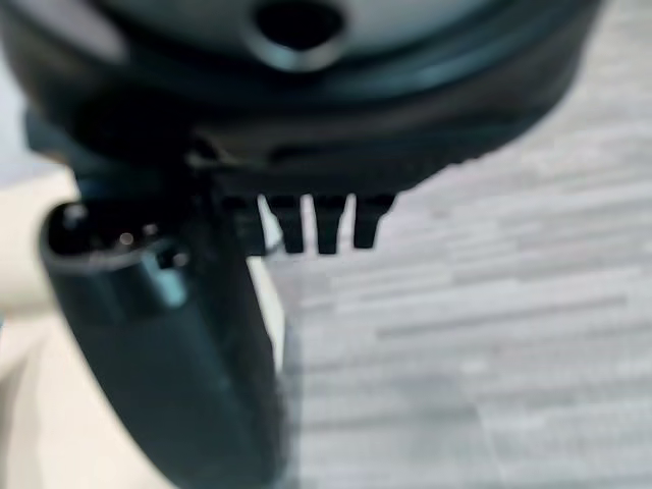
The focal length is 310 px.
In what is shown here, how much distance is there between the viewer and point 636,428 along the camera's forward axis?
0.515 meters

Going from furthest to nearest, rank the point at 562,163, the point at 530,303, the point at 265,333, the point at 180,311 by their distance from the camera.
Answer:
the point at 562,163
the point at 530,303
the point at 265,333
the point at 180,311

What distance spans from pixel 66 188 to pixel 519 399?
88.6cm

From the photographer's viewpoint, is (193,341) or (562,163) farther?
(562,163)

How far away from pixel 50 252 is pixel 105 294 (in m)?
0.016

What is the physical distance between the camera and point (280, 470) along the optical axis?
0.117m

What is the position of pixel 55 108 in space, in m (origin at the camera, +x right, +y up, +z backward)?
(-0.043, 0.023, -0.049)

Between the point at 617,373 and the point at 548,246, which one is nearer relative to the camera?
the point at 617,373

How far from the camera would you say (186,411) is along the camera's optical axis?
3.08 inches

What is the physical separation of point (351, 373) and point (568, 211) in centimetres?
79.3

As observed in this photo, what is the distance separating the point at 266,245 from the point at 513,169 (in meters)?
1.253

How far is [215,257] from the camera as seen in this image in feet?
0.247

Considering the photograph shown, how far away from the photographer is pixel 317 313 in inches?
33.96

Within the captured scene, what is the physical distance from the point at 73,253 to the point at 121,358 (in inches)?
0.97

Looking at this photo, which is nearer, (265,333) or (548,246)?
(265,333)

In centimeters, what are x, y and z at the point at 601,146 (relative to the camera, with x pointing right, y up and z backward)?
(97.4, 38.2, -107.1)

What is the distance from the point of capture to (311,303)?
89.1cm

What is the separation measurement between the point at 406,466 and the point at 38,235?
667mm

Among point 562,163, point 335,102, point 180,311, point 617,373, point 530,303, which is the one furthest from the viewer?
point 562,163

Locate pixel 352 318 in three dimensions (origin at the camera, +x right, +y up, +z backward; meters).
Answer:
(0.076, -0.171, -0.822)

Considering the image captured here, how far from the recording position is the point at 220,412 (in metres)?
0.082

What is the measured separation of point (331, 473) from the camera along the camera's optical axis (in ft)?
1.904

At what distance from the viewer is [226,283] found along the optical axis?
78mm
